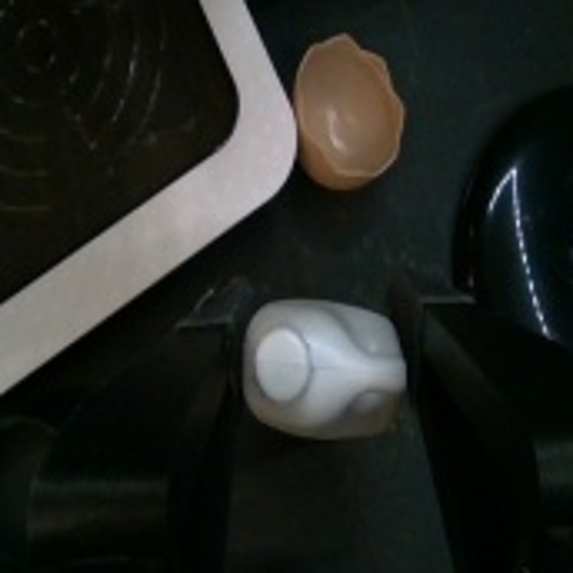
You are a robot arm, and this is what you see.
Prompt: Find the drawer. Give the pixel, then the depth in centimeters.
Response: No drawer in this image.

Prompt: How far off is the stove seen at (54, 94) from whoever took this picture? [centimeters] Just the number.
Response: 18.8

